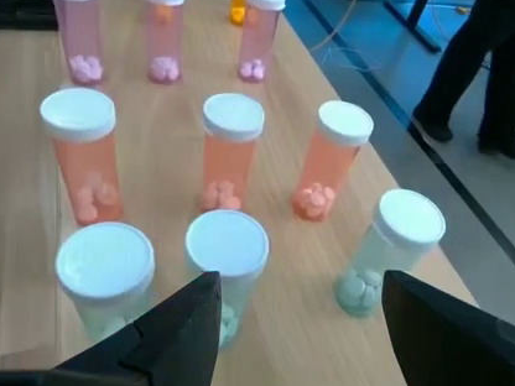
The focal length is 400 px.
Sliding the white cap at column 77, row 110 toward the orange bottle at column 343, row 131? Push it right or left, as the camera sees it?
Right.

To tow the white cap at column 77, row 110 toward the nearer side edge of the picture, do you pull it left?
Yes.

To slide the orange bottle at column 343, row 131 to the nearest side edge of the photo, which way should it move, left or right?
Right.

